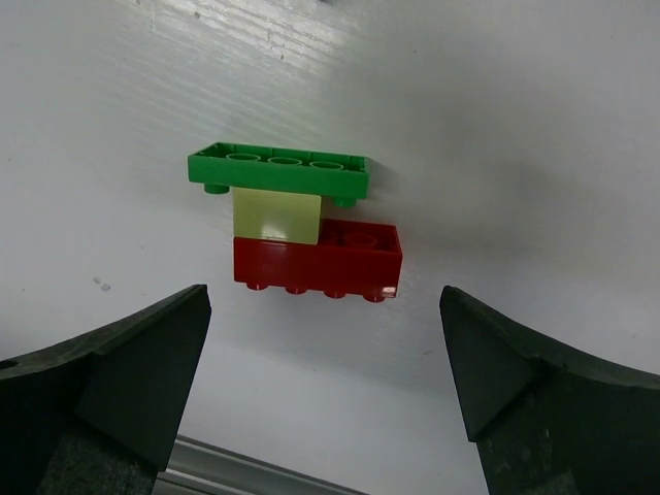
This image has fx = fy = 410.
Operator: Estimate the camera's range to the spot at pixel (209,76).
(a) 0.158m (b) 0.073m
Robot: a
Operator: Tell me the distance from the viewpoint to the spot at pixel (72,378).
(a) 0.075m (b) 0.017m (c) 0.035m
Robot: a
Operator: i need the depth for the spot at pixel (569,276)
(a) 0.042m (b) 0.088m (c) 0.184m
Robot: c
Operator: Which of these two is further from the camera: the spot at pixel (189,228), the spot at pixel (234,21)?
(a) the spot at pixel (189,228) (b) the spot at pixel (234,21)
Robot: a
